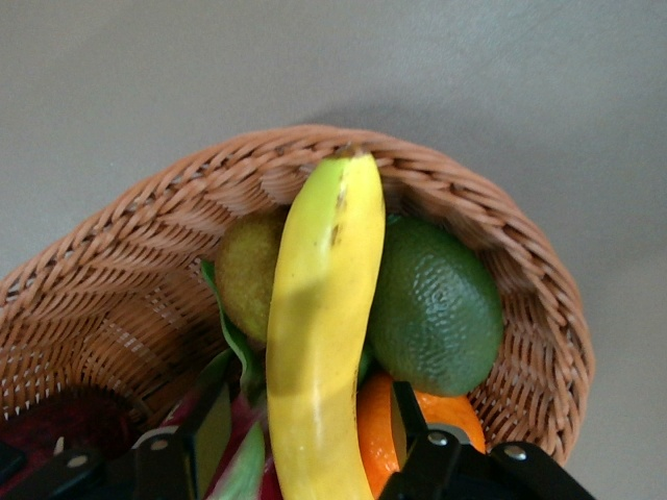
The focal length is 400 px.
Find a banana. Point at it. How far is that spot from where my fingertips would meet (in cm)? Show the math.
Where the fingertips would meet: pixel (309, 398), depth ≈ 16.4 cm
Banana: pixel (329, 254), depth ≈ 14.7 cm
Forward = object depth - fingertip depth = 14.7 - 16.4 = -1.7 cm
Right of the fingertips ≈ 0.9 cm
Down from the fingertips ≈ -5.9 cm
Total distance = √(forward² + right² + down²) = √((-1.7)² + 0.9² + (-5.9)²) = 6.2 cm
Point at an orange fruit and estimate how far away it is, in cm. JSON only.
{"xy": [454, 410], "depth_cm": 19.8}
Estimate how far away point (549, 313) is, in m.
0.169
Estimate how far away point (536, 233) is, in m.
0.159
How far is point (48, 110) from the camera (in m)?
0.233
